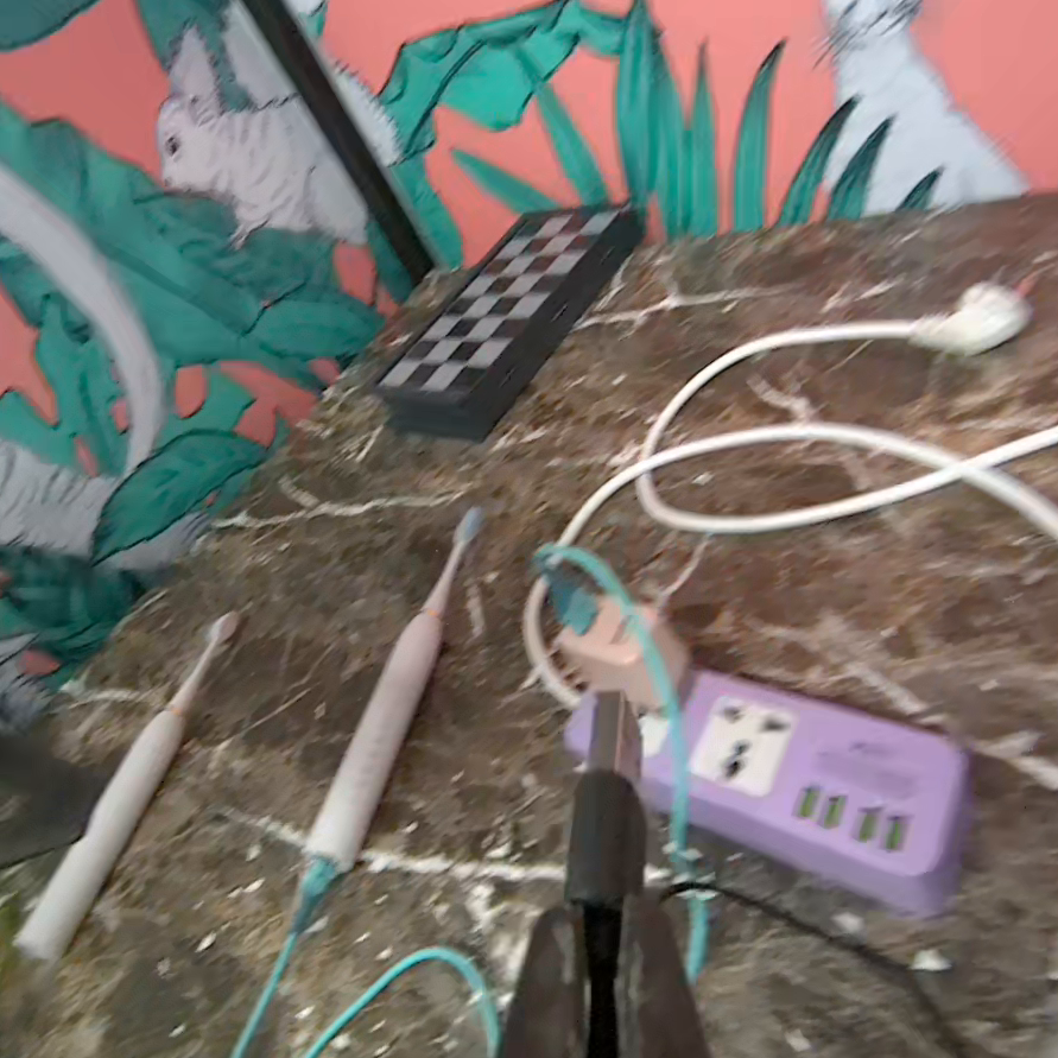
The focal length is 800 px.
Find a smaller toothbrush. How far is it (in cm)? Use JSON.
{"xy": [335, 841], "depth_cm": 37.8}
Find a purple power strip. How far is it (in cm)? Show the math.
Location: (827, 786)
Edge pixels: (690, 754), (963, 835)
Apparent span = sqrt((963 - 690)**2 + (835 - 754)**2) = 285 px
True span ~ 9.8 cm
Distance from the camera = focal length * true span / apparent span = 800 * 9.8 / 285 = 27.5 cm
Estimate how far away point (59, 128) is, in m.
0.618
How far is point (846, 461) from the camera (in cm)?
43.1
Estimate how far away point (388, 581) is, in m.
0.527
